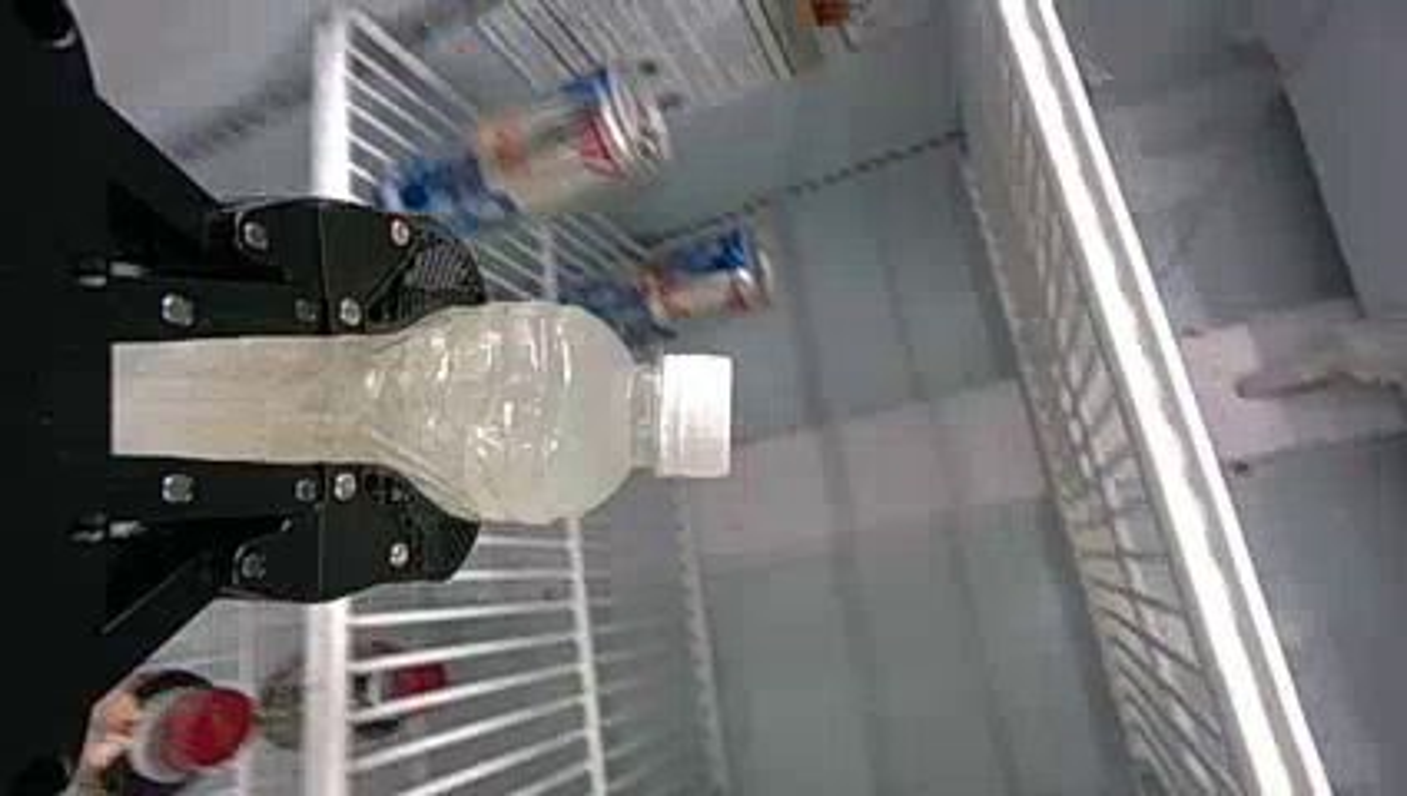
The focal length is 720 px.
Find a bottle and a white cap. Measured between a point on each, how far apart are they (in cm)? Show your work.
Bottle: pixel (499, 402), depth ~ 14.7 cm
White cap: pixel (695, 376), depth ~ 16.2 cm
Offset in the image plane ~ 4.0 cm
Depth offset = 16.2 - 14.7 = 1.5 cm
Distance = sqrt(offset in the image plane**2 + depth offset**2) = sqrt(4.0**2 + 1.5**2) = 4.3 cm
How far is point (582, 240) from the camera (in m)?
0.539
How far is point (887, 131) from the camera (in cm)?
52.8
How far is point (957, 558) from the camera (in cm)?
51.5
